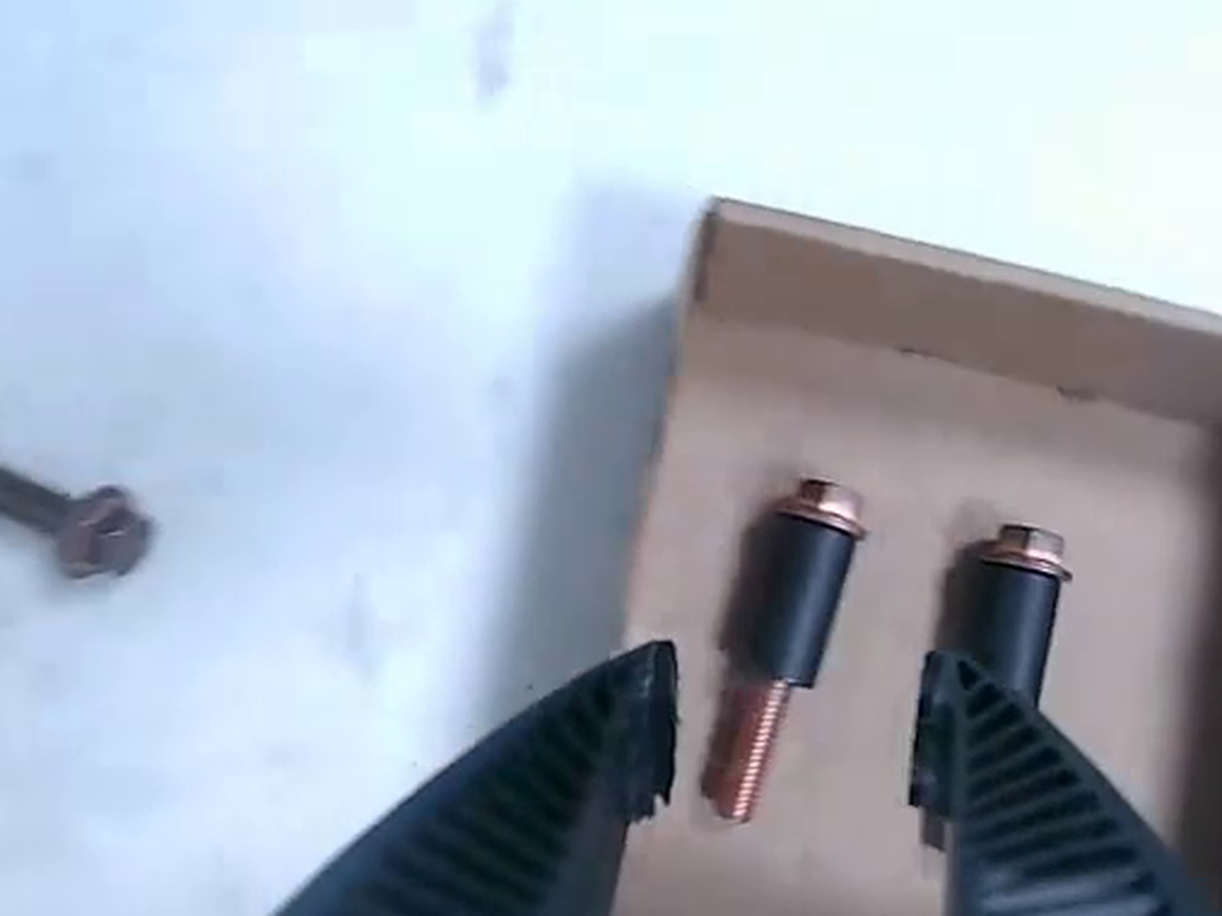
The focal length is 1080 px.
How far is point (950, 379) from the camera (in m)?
0.243
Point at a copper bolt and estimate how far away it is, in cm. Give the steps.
Location: (765, 702)
Edges: (733, 821), (768, 683)
Span in pixels = √((768 − 733)² + (821 − 683)²) = 142 px
Physical span ≈ 2.9 cm
Distance = focal length × physical span / span in pixels = 1080 × 2.9 / 142 = 22.1 cm
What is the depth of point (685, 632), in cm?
23.1
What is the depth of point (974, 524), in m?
0.241
